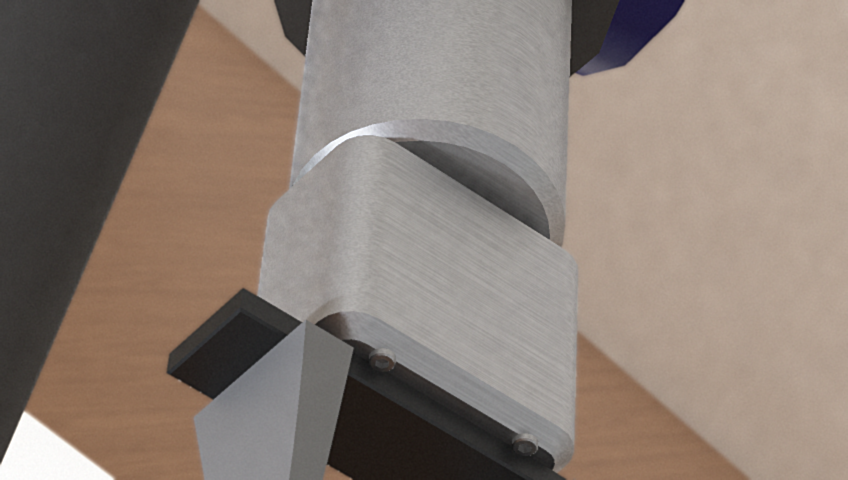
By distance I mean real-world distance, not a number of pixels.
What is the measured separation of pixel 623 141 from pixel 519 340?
4.407 meters

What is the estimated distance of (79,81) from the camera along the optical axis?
0.879m

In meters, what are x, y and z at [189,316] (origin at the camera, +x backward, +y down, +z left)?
(-4.178, 0.105, 0.321)

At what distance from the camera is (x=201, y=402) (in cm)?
388.2

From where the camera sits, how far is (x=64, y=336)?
3.888m

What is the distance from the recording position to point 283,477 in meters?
0.526

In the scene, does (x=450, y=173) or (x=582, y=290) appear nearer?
(x=450, y=173)

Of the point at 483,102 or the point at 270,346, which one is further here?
the point at 483,102

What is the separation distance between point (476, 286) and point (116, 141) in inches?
13.25

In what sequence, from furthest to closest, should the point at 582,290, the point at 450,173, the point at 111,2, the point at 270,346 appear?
the point at 582,290 → the point at 111,2 → the point at 450,173 → the point at 270,346

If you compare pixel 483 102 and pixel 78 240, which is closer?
pixel 483 102

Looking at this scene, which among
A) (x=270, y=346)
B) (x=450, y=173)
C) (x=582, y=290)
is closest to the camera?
(x=270, y=346)

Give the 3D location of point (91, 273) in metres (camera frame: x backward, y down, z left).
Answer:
(-4.167, 0.046, 0.454)

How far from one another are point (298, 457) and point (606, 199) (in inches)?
175.69

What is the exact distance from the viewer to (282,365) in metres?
0.542

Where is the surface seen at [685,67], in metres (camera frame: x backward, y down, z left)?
(-4.890, -0.277, -0.419)

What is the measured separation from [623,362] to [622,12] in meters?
4.193

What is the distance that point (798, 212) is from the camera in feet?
15.231

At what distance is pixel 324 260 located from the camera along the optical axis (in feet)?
1.860

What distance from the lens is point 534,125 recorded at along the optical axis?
0.606 m

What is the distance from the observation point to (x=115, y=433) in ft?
11.980

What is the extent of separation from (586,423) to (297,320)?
3.986 metres

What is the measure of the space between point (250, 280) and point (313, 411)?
392.5cm
